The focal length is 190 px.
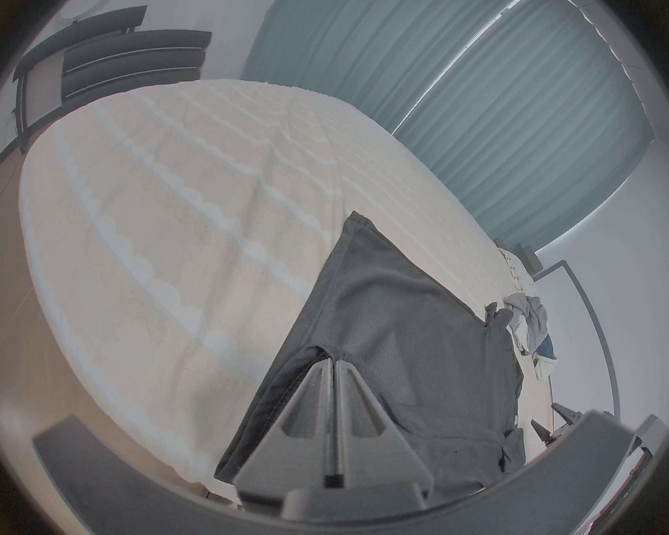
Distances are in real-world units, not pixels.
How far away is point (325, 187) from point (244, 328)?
0.713 ft

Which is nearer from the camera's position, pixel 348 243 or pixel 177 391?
pixel 177 391

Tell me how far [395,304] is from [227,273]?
0.576 ft

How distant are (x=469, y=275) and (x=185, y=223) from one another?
0.555 m

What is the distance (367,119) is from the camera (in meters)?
0.845

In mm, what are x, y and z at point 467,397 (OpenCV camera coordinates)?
(182, 177, 188)

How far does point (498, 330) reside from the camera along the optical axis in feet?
1.130

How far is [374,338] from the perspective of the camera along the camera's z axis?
0.169 m

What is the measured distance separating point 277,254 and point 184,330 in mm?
98

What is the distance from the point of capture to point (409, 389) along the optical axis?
154mm

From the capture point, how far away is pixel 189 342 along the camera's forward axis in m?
0.097

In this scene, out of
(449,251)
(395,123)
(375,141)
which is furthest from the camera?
(395,123)

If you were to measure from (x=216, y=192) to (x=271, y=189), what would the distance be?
64 mm

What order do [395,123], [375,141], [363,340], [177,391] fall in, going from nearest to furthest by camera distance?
[177,391] → [363,340] → [375,141] → [395,123]

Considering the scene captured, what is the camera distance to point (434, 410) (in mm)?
154

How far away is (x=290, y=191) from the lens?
0.713ft

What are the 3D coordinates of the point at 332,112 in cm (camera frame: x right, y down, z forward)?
(-0.6, -56.2, 55.7)

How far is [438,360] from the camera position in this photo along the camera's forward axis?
0.196 meters

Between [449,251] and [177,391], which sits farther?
[449,251]

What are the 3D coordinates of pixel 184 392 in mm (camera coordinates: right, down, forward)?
(-92, 77, 81)

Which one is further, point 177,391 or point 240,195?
point 240,195

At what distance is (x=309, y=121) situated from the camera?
38.8cm

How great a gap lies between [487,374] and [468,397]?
0.320 feet
